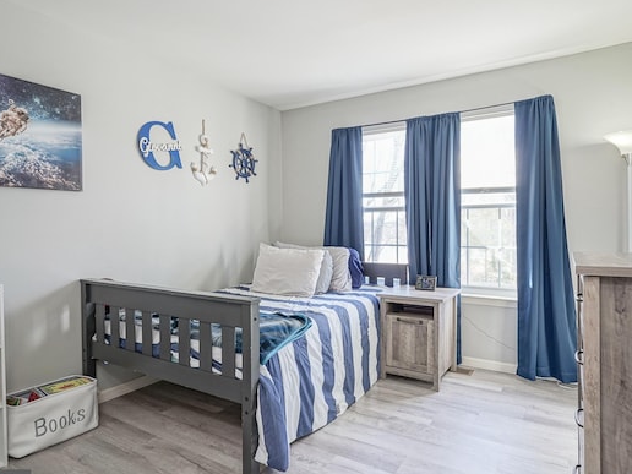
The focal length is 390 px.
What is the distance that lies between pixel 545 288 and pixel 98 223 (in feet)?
10.3

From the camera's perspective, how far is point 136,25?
2453mm

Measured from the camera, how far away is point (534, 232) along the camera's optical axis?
9.10ft

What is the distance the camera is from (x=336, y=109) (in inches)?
149

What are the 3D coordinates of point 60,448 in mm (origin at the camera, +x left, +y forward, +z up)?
(1323, 2099, -1103)

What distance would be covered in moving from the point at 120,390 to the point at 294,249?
1.62m

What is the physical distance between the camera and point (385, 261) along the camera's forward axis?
3617 millimetres

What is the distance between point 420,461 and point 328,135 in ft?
9.50

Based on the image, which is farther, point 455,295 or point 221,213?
point 221,213

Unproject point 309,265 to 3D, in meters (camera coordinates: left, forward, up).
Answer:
(0.05, 3.10, -0.22)

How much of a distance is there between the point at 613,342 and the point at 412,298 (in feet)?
5.73

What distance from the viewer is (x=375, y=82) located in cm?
333

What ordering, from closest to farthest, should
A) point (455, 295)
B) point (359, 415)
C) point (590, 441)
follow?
point (590, 441), point (359, 415), point (455, 295)

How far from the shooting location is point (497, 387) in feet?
8.88

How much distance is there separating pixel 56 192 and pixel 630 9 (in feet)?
11.6

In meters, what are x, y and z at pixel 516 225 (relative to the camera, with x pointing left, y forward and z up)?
(-1.56, 2.91, 0.09)

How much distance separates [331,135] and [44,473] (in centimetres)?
318

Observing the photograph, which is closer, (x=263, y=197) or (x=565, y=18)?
(x=565, y=18)

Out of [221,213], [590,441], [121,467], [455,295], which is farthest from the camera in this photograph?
[221,213]

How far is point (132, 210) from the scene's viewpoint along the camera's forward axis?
2.81 meters

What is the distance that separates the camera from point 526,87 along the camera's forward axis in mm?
2862

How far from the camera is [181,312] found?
205 centimetres
